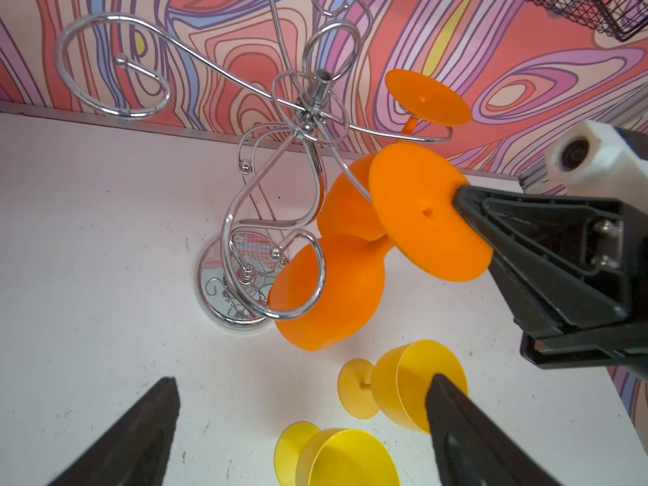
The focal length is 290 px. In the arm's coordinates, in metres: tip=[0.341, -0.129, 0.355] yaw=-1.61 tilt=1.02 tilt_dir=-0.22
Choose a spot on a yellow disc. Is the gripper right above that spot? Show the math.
Yellow disc: pixel (354, 376)
Going straight down, the gripper lands at: (222, 409)
Offset right in the picture: about 0.190 m
Offset up in the picture: about 0.038 m
Picture right, in the arm's axes = (cos(yaw), sin(yaw)) = (cos(-1.61), sin(-1.61)) = (-0.039, -0.999)
Picture up, in the arm's axes = (-sin(yaw), cos(yaw)) = (0.999, -0.039)
Move = offset right * picture right + offset up * picture up = 0.190 * (-0.039, -0.999) + 0.038 * (0.999, -0.039) = (0.031, -0.191) m
Goal = tip + move = (0.341, -0.129) + (0.031, -0.191) = (0.372, -0.320) m
Distance to move = sqrt(0.031^2 + (-0.191)^2) = 0.193 m
Lined up (within 0.02 m)? 0.193 >= 0.02, so no
